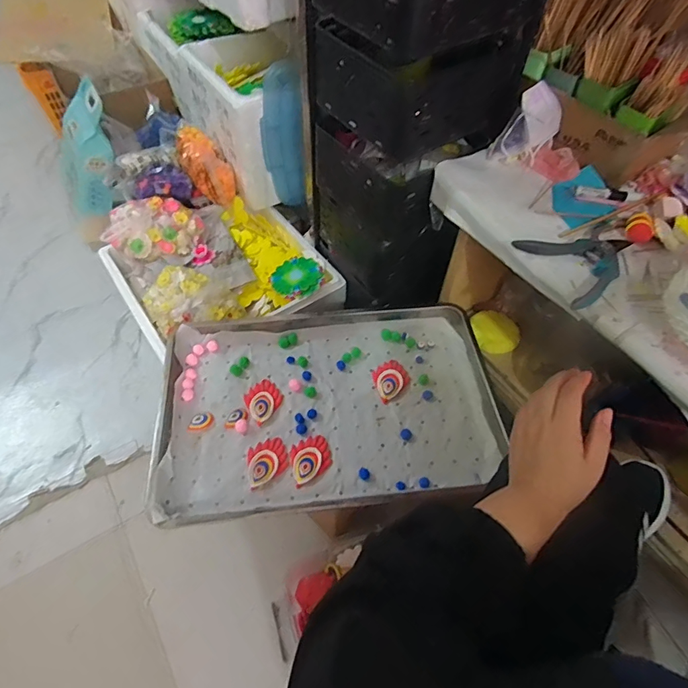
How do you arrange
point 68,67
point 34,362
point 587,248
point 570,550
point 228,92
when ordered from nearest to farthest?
point 587,248
point 570,550
point 228,92
point 34,362
point 68,67

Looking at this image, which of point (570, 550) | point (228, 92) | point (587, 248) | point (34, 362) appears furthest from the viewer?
point (34, 362)

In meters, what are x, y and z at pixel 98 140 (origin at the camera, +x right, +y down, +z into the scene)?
(-0.698, -0.578, 1.297)

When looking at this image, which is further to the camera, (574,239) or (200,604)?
(200,604)

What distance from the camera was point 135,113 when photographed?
1403 millimetres

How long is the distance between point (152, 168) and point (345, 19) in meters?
0.678

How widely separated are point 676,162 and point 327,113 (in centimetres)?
68.0

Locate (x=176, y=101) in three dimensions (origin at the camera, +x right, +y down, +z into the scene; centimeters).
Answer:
(-57.0, -82.4, 155.1)

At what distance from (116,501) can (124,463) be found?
8.8cm

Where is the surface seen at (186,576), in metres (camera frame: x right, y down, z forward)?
(-0.309, 0.458, 0.899)

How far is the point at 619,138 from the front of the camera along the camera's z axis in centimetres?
76.0

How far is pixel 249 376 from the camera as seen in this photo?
2.923 feet

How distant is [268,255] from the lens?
1.211 m

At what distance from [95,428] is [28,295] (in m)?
0.558

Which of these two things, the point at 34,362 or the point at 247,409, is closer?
the point at 247,409

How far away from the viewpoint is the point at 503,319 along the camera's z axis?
1069 mm

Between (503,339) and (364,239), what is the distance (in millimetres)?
389

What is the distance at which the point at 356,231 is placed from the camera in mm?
1020

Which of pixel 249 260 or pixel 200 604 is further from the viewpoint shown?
pixel 249 260

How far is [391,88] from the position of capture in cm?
69.8

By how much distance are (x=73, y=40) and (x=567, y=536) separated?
2.170 metres

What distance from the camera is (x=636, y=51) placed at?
2.317 feet

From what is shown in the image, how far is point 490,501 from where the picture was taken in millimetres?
418
